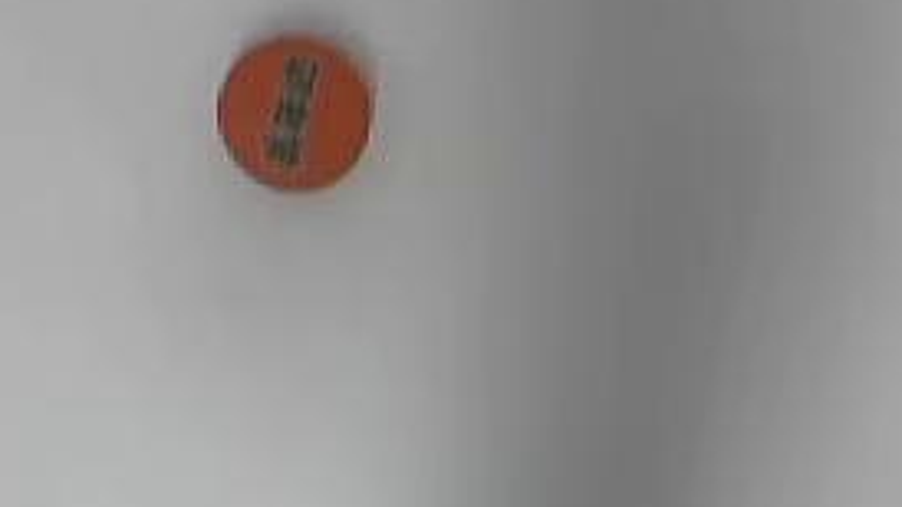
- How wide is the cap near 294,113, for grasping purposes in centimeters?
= 2.9
